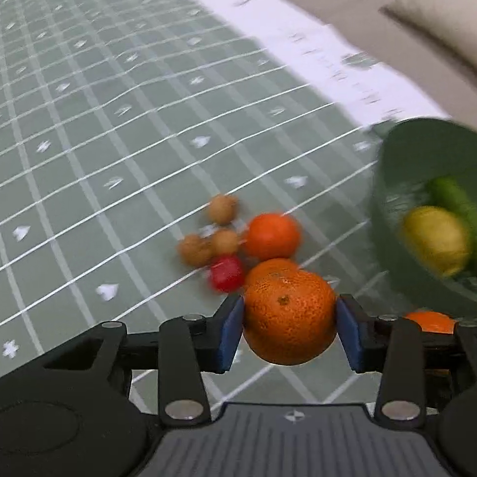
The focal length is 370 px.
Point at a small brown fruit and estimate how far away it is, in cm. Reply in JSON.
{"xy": [194, 249], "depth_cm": 26.9}
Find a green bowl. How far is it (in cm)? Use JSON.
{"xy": [419, 151], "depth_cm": 34.5}
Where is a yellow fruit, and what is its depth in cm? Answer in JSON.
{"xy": [438, 236], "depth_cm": 27.5}
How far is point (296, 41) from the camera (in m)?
0.520
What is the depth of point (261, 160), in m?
0.360
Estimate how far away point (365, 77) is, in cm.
49.3
